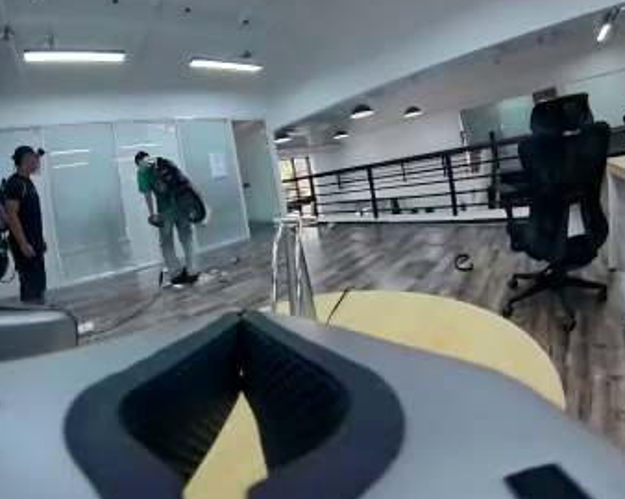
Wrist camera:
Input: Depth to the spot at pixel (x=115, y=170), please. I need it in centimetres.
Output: 346.1
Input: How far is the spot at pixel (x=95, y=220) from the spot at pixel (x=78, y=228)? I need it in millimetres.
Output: 276
